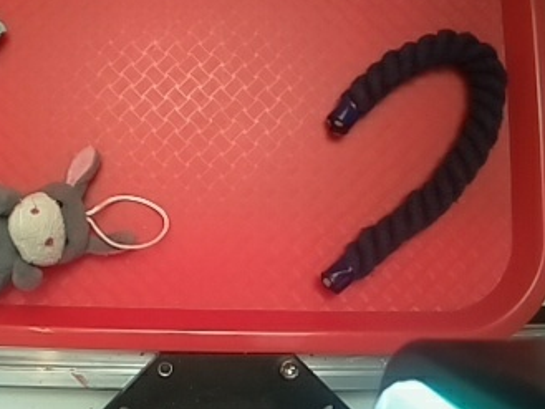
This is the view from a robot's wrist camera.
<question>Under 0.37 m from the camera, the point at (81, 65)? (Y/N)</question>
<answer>Y</answer>
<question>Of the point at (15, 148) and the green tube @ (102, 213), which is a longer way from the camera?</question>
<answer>No green tube in view, so I can't say.</answer>
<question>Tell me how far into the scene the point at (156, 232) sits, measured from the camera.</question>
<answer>The camera is 0.281 m from the point at (156, 232).</answer>
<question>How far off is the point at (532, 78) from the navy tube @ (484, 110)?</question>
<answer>I'd say 0.031 m.</answer>
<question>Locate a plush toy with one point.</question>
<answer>(30, 229)</answer>
